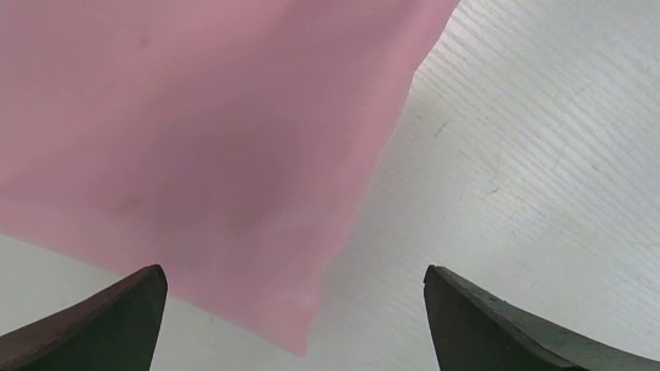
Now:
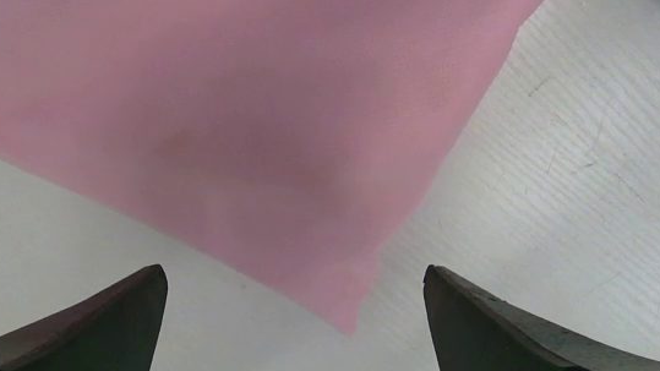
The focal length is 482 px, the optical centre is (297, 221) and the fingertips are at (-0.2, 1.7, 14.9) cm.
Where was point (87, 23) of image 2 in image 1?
[53, 112]
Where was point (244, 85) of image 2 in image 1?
[186, 150]
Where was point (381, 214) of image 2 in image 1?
[317, 251]
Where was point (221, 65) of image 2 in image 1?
[165, 136]
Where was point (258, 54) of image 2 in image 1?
[196, 124]
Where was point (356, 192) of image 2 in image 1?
[293, 232]
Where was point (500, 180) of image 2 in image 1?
[421, 211]
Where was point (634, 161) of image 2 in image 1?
[532, 184]
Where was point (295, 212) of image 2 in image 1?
[242, 251]
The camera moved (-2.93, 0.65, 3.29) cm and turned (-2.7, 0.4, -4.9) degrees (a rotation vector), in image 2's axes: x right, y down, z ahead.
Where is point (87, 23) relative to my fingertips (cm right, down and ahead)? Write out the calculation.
Match in image 1: (53, 112)
Lens distortion: small
Without the rotation = (53, 112) rotated by (2.7, -0.4, 4.9) degrees = (57, 66)
Shift in y = 66 - 23 = 43 px
Pixels from centre = 66 - 221 = -155 px
Depth = (focal length * move down - pixels from centre * move ahead) / shift = (482 * 0.65 - (-155) * 3.29) / 43 = (313.3 - (-509.95)) / 43 = 823.25 / 43 = 19.1 cm
Right of the camera = (x - centre x) * depth / focal length = (87 - 297) * 19.1 / 482 = -8.3 cm
Down from the camera = (y - centre y) * depth / focal length = (23 - 221) * 19.1 / 482 = -7.8 cm
Offset = (right, down, depth) - fingertips = (-8.3, -7.8, 19.1) - (-0.2, 1.7, 14.9) = (-8.1, -9.5, 4.2) cm
Between the fingers? no
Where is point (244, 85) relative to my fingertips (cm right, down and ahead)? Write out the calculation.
Match in image 1: (186, 150)
Lens distortion: small
Without the rotation = (186, 150) rotated by (2.7, -0.4, 4.9) degrees = (189, 117)
Shift in x = 189 - 244 = -55 px
Pixels from centre = 189 - 297 = -108 px
Depth = (focal length * move right - pixels from centre * move ahead) / shift = (482 * (-2.93) - (-108) * 3.29) / (-55) = (-1412.26 - (-355.32)) / (-55) = -1056.94 / (-55) = 19.2 cm
Right of the camera = (x - centre x) * depth / focal length = (244 - 297) * 19.2 / 482 = -2.1 cm
Down from the camera = (y - centre y) * depth / focal length = (85 - 221) * 19.2 / 482 = -5.4 cm
Offset = (right, down, depth) - fingertips = (-2.1, -5.4, 19.2) - (-0.2, 1.7, 14.9) = (-1.9, -7.1, 4.3) cm
Between the fingers? no
